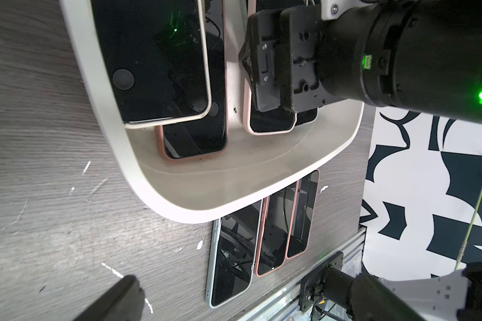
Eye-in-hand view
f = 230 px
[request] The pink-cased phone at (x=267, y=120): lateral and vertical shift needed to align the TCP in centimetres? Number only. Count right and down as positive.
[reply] (3.0, -0.7)
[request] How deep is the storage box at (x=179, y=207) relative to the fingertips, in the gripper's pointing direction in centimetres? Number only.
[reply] 4.5
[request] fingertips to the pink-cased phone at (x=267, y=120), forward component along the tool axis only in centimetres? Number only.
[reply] 19.7
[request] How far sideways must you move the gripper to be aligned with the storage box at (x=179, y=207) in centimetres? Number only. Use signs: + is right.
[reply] -3.7
